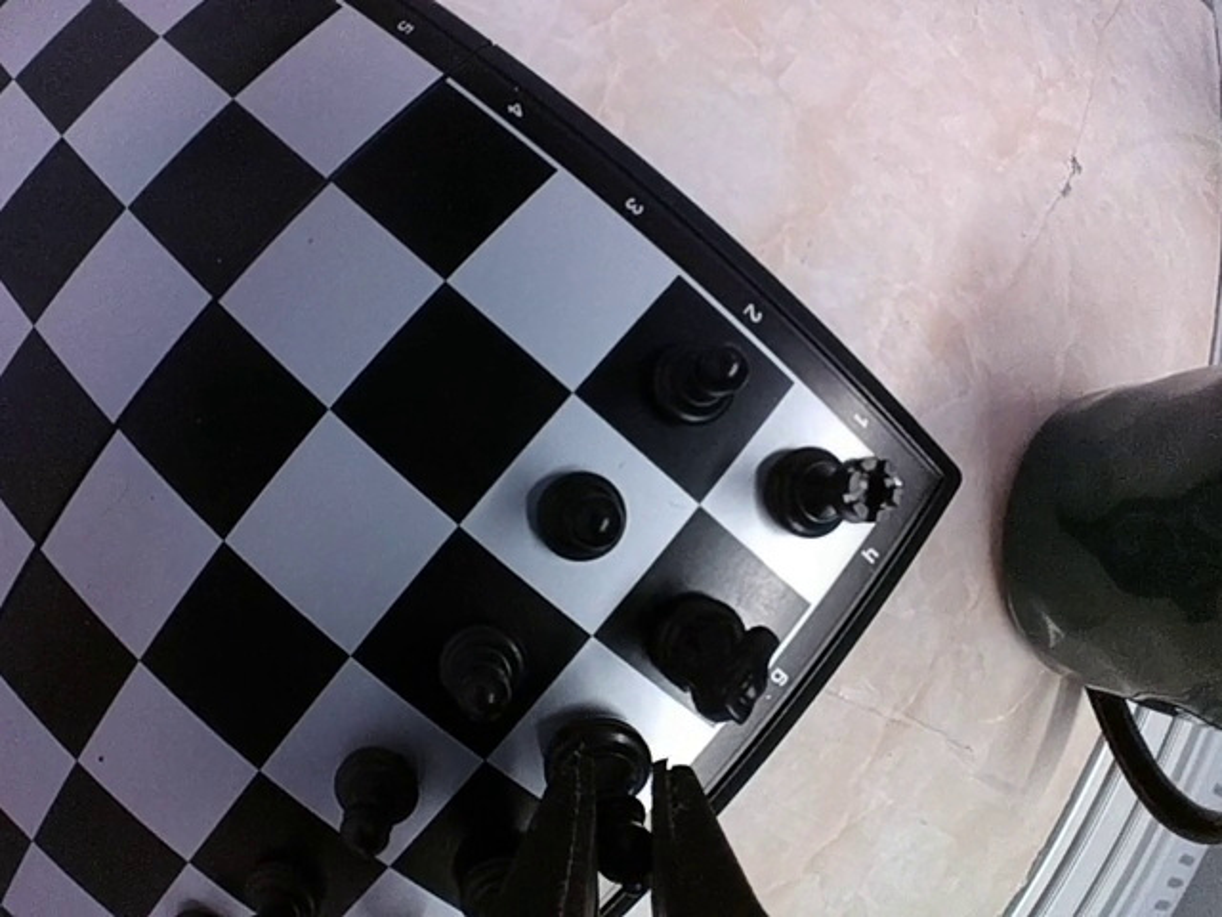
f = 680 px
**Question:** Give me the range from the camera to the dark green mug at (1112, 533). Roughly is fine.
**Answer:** It's 12 centimeters away.

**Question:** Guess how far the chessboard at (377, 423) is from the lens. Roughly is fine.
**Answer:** Estimated at 12 centimeters.

